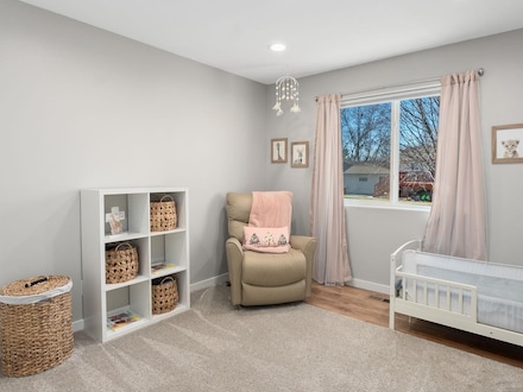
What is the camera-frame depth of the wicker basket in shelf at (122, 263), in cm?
268.6
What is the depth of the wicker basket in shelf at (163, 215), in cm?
297.5
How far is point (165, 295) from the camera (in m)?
2.97
